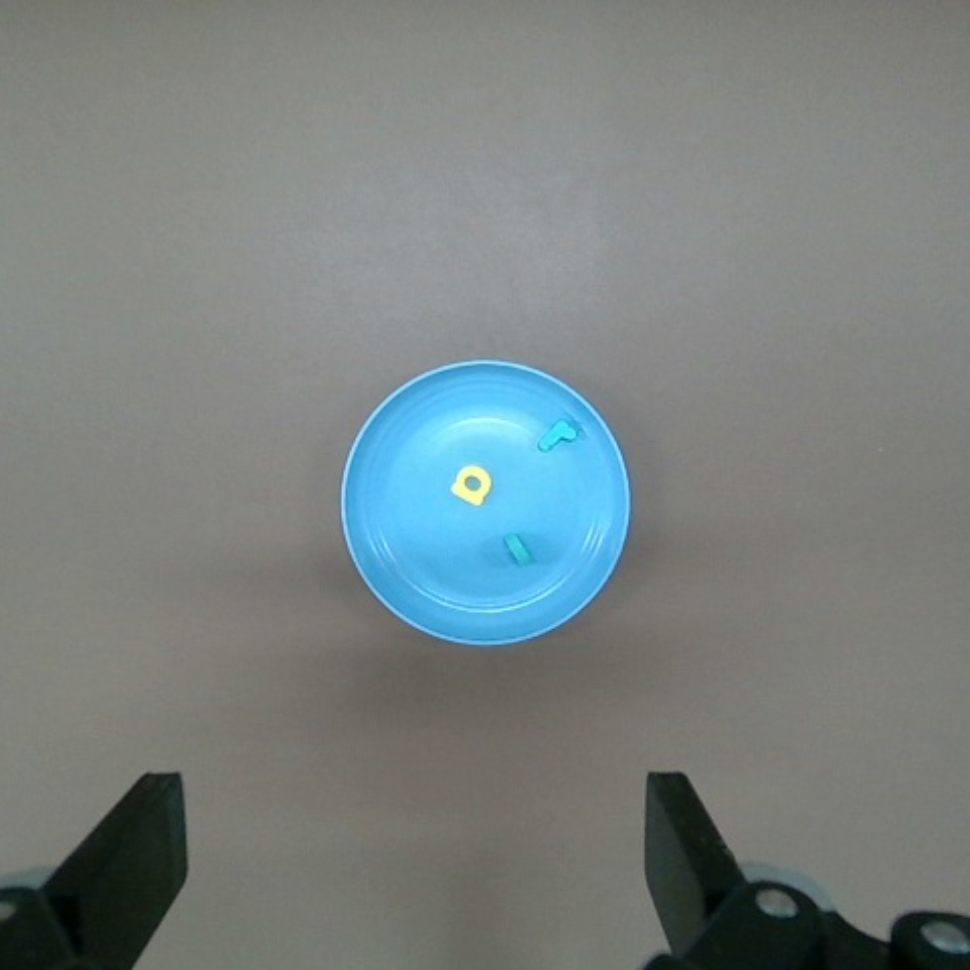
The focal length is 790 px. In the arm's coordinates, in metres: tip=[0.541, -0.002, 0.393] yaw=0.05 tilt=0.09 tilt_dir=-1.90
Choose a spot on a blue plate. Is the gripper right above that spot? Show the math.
Blue plate: pixel (486, 473)
Where the gripper would land: (471, 486)
Offset right in the image: about 0.010 m
Offset up in the image: about 0.008 m
Image right, in the arm's axes = (cos(yaw), sin(yaw)) = (cos(0.05), sin(0.05)) = (0.999, 0.050)
Image up, in the arm's axes = (-sin(yaw), cos(yaw)) = (-0.050, 0.999)
Move = offset right * image right + offset up * image up = 0.010 * (0.999, 0.050) + 0.008 * (-0.050, 0.999) = (0.010, 0.008) m
Goal = tip + move = (0.541, -0.002) + (0.010, 0.008) = (0.551, 0.006) m
Length of the move = sqrt(0.010^2 + 0.008^2) = 0.013 m
Lined up (within 0.02 m)? 0.013 < 0.02, so yes
